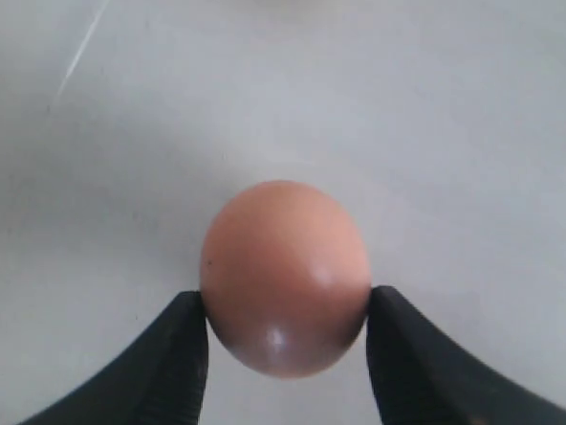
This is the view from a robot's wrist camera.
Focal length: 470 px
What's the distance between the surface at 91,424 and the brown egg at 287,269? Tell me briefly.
The straight-line distance between the surface at 91,424 and the brown egg at 287,269 is 4.9 centimeters.
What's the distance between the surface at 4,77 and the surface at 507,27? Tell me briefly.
The straight-line distance between the surface at 4,77 and the surface at 507,27 is 15.9 centimeters.
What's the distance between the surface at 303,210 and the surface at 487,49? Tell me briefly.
The straight-line distance between the surface at 303,210 and the surface at 487,49 is 8.6 centimeters.
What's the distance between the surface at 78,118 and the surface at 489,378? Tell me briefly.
The straight-line distance between the surface at 78,118 and the surface at 489,378 is 13.4 centimeters.
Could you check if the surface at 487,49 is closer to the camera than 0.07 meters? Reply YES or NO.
NO
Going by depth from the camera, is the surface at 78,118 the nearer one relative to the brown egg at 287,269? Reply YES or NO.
NO
